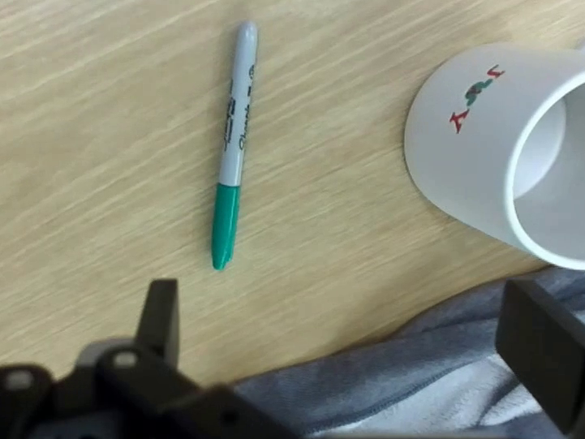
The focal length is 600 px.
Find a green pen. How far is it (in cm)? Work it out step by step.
Location: (233, 144)
Endpoints: (219, 269), (247, 22)
Size in the image = sqrt((247 - 219)**2 + (269 - 22)**2) = 249 px
True size ~ 13.5 cm
Depth = focal length * true size / size in the image = 600 * 13.5 / 249 = 32.5 cm
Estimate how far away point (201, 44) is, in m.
0.312
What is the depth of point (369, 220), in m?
0.356
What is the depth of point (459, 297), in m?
0.370
